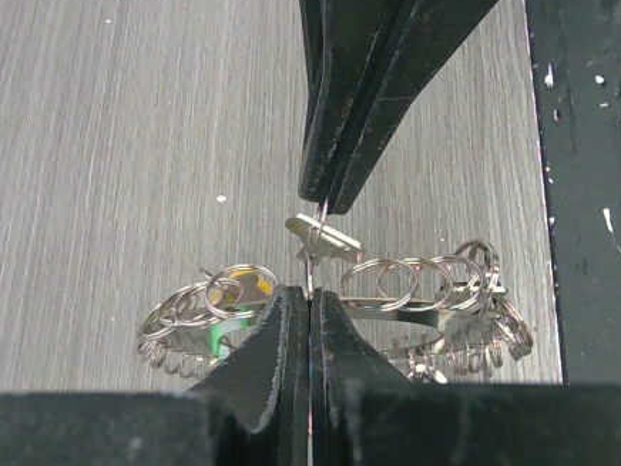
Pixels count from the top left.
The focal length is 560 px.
Is pixel (187, 40) more distant from the camera than 16 cm? Reply YES or NO. YES.
camera to pixel (594, 16) longer than camera to pixel (601, 282)? Reply YES or NO. YES.
What distance separates pixel (577, 235) from the camera? I need it in cm. Around 30.1 cm.
Between pixel (12, 358) and pixel (211, 14), how far is it? I need it in cm. Around 25.9 cm.
Now find how far pixel (577, 235) is from pixel (594, 16). I need it in cm. Around 14.6 cm.
Which object, pixel (12, 358) or pixel (211, 14), has more distance to the camera? Pixel (211, 14).
Distance of pixel (150, 278) from the lens? I need it in cm. Around 33.6 cm.
If you stretched a string from pixel (601, 282) straight to pixel (187, 40), how long would it be? I need it in cm. Around 30.4 cm.
